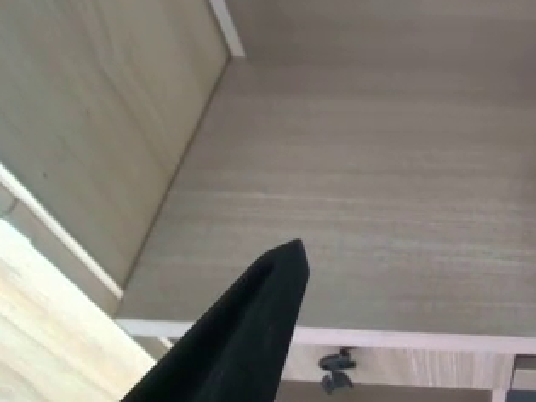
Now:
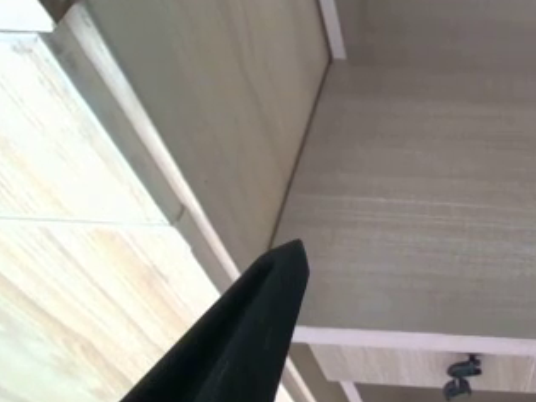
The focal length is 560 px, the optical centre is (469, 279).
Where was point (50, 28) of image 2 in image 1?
out of view
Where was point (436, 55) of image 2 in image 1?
[336, 52]
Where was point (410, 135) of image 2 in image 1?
[299, 131]
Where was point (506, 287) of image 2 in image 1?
[371, 278]
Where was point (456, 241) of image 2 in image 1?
[329, 234]
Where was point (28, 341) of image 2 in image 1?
out of view
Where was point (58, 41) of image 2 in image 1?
out of view
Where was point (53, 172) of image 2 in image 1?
out of view
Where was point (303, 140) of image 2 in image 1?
[192, 137]
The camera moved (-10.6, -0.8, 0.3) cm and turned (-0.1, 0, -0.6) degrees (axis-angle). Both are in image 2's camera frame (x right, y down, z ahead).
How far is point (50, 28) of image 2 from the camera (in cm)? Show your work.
Same point in image 1: out of view, so can't triangulate
Depth ~ 22.7 cm
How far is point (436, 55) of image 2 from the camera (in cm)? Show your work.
Same point in image 1: (336, 52)
Lens distortion: small
Corrected for the turn = (336, 52) rotated by (0.1, 0, 0.6) degrees = (338, 49)
Shift in x = 338 - 436 = -98 px
Pixels from centre = 338 - 469 = -131 px
Depth = (focal length * move right - pixels from centre * move ahead) / shift = (560 * (-10.6) - (-131) * 0.3) / (-98) = (-5936 - (-39.3)) / (-98) = -5896.7 / (-98) = 60.2 cm
